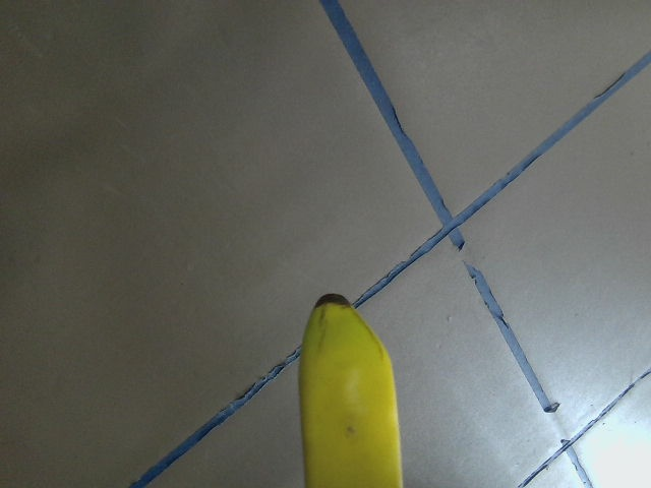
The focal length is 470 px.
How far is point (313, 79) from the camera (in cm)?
29.2
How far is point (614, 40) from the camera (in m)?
0.37
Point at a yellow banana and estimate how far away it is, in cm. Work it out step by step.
Pixel: (353, 385)
Opposite edges: (300, 395), (393, 388)
Size in the image = √((393 - 300)² + (395 - 388)²) = 93 px
Actual size ≈ 3.4 cm
Distance = focal length · actual size / size in the image = 470 · 3.4 / 93 = 17.2 cm
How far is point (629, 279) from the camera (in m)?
0.51
